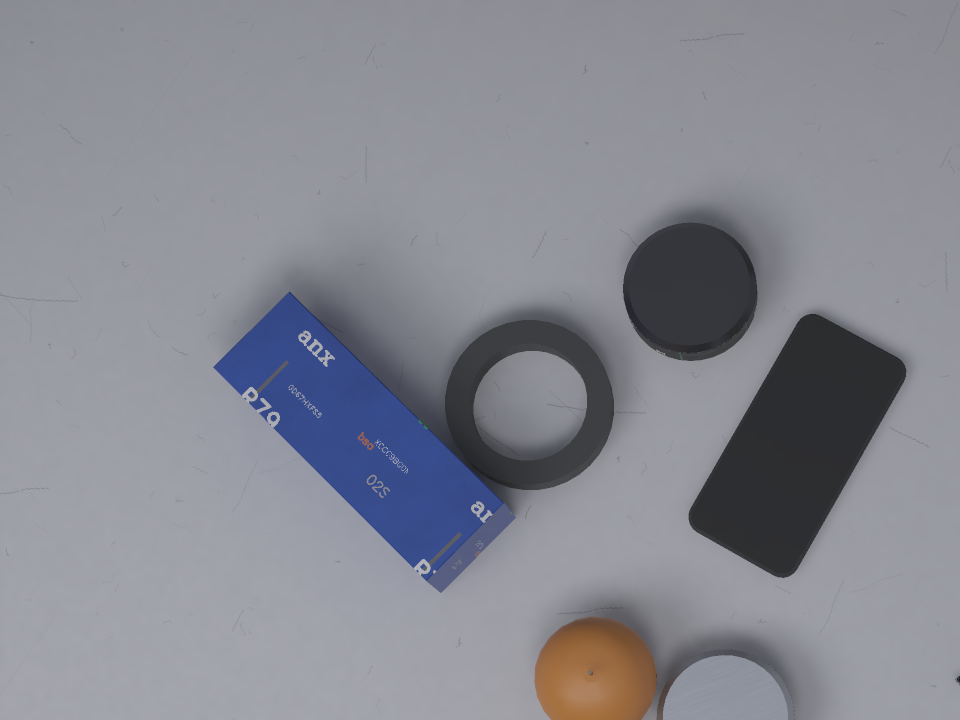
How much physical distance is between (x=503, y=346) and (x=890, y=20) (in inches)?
13.12

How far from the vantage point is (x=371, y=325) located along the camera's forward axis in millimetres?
1813

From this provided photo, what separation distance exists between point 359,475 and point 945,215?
41.4cm

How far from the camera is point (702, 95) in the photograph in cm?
181.6

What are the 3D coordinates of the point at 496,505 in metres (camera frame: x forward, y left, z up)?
(1.709, -0.010, -0.090)

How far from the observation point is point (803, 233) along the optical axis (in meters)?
1.79

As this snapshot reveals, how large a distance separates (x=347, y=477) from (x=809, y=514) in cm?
29.2

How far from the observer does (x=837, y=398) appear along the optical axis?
1758 mm

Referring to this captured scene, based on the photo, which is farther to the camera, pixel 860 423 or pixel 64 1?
pixel 64 1

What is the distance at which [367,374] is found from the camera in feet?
5.69

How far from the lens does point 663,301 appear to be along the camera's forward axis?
1.76m

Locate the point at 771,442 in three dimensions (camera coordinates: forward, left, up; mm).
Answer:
(1758, -185, -52)

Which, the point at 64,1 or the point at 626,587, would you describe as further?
the point at 64,1

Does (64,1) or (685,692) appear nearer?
(685,692)

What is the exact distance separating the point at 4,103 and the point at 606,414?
46.7 cm

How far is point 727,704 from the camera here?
5.589 ft

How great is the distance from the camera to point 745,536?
5.737 feet
